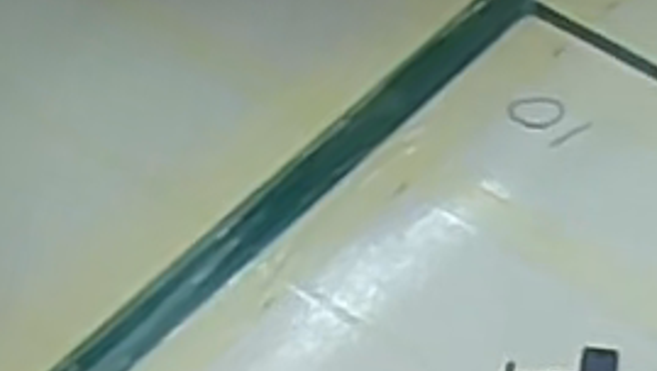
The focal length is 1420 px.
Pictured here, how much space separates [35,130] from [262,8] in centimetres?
7.7

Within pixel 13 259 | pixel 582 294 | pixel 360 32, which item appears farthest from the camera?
pixel 360 32

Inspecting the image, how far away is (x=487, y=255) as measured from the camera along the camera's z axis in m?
0.361

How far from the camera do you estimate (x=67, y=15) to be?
17.49 inches

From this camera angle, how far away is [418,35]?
1.409ft

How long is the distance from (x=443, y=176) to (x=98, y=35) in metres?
0.124

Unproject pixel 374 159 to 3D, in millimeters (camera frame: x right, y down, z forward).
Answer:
(13, -7, 390)

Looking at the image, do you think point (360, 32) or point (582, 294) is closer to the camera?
point (582, 294)

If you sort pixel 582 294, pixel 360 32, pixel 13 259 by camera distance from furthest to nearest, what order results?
pixel 360 32, pixel 13 259, pixel 582 294

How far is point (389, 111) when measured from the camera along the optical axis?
40.3cm

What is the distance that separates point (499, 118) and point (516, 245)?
0.048m

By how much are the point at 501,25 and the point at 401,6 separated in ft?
0.115

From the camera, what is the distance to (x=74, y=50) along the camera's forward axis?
0.437 m

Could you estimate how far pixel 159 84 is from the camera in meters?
0.428

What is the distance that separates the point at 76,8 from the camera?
1.464 ft

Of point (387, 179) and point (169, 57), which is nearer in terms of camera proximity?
point (387, 179)

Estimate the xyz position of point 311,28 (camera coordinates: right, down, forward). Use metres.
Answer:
(-0.005, -0.048, 0.436)

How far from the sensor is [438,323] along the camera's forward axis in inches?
13.81

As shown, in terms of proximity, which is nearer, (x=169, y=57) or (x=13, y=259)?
(x=13, y=259)

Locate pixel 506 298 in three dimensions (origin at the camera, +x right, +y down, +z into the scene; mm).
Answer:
(45, 28, 353)

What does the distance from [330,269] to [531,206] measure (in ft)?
0.185

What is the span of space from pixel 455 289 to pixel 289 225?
0.051 m

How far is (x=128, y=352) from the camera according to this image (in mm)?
359
